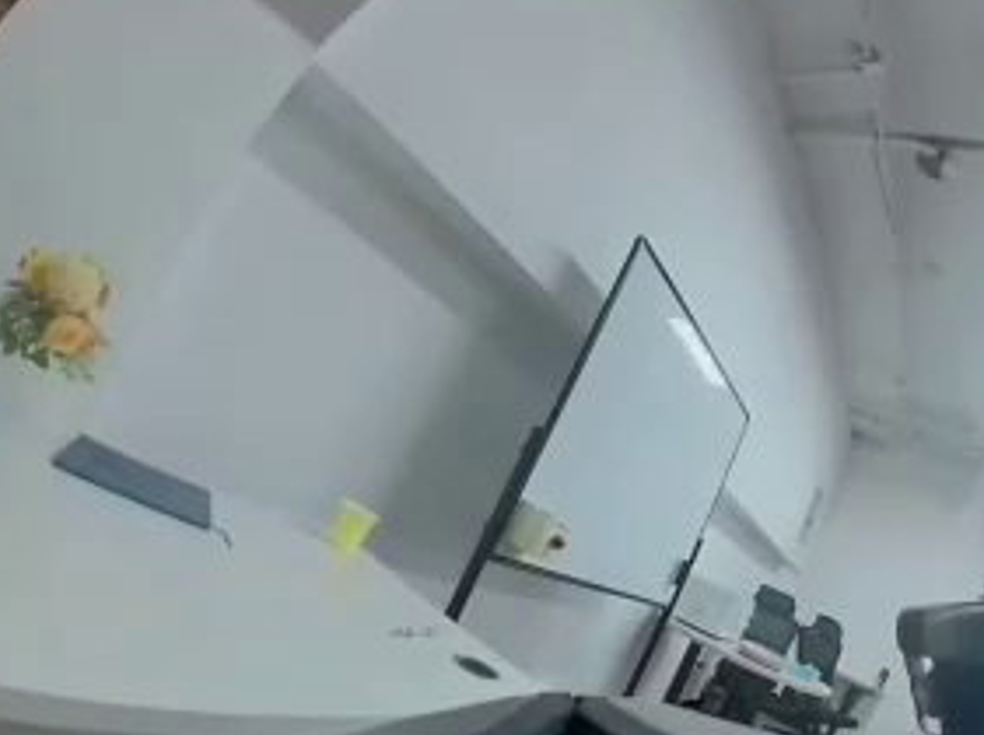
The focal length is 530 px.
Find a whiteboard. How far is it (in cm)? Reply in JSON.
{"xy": [646, 432], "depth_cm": 159.6}
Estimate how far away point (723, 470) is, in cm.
220.5
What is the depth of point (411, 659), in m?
0.569
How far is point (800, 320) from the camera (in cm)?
302.9
